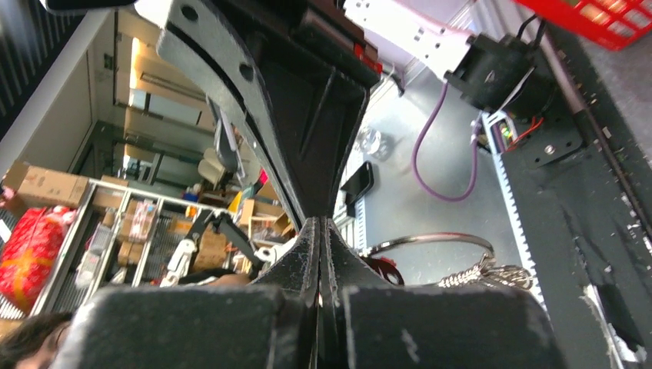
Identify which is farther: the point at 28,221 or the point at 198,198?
the point at 198,198

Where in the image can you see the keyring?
(430,242)

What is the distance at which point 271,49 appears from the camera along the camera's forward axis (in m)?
0.16

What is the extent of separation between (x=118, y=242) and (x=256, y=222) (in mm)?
1264

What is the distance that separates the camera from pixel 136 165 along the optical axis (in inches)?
192.58

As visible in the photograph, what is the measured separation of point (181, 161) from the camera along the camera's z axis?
5101 mm

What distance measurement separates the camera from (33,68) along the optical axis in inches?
131.42

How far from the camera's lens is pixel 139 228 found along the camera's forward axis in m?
3.04

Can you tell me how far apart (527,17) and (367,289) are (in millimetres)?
644

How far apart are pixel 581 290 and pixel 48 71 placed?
4.67 m

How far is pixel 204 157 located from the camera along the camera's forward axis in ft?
15.76

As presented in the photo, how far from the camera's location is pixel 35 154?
3.52m

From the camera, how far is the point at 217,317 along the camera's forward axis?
0.03 m

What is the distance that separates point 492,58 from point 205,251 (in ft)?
10.63

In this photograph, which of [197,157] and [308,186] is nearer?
[308,186]

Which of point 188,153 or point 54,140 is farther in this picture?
point 188,153

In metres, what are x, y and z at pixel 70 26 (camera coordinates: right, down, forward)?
(-2.926, -1.828, 3.774)

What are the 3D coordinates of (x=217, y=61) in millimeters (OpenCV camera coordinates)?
(-48, -56, 150)
